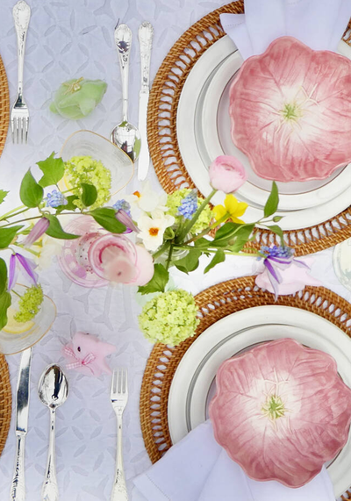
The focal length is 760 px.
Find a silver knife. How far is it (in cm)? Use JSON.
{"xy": [143, 95], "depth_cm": 112.1}
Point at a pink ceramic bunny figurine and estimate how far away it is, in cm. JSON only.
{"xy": [88, 354], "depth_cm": 111.5}
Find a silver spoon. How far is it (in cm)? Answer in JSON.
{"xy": [125, 128], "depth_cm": 111.6}
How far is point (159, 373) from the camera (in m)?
1.14
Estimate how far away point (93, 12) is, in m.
1.13
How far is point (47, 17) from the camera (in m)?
1.12
